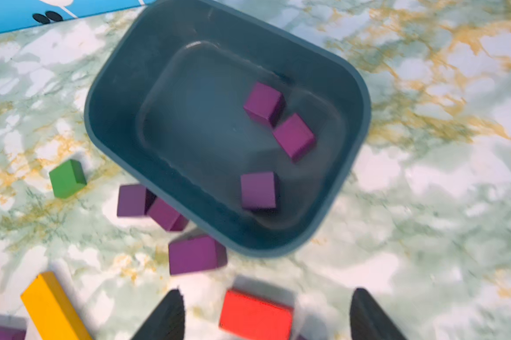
<question>How wide does the purple cube seen at (264, 104) measure?
1: 34 mm
2: 87 mm
3: 54 mm</question>
<answer>1: 34 mm</answer>
<question>The purple cube seen at (264, 104) is how far from the camera?
1: 102 mm
2: 169 mm
3: 62 mm
4: 278 mm</question>
<answer>4: 278 mm</answer>
